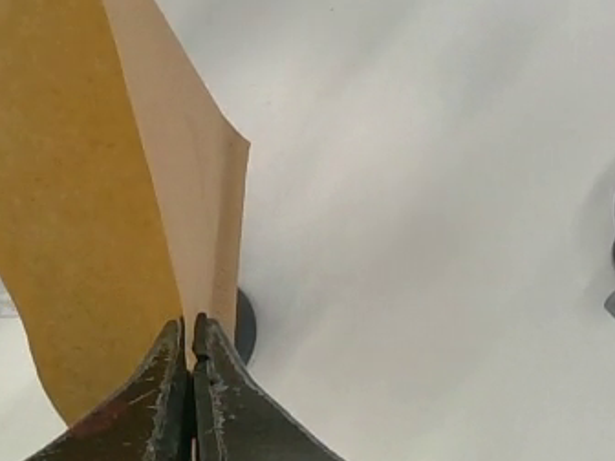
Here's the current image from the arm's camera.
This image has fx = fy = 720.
Input: Tell me how far it is between the point at column 480, row 0 and the point at column 471, row 364. (Unit: cm)
Output: 28.5 cm.
Input: Tell me how far it is between the point at column 255, row 326 and the point at column 416, row 302. (Unit: cm)
Output: 11.1 cm.
Input: Tell me how far it is between the point at column 381, row 390 and the point at column 429, row 344. (Unit: cm)
Output: 4.2 cm.
Input: What's the distance from my viewpoint to the point at column 480, row 0? (Unit: cm)
Output: 57.1 cm.
Input: What is the distance between the camera and the point at column 381, row 390? (Unit: cm)
Output: 46.4 cm.
Input: Tell me how far into the scene the point at column 255, row 326 sits, measured from the camera. (Unit: cm)
Output: 50.3 cm.
Input: Depth to the point at column 577, row 77, please. (Unit: cm)
Output: 52.2 cm.
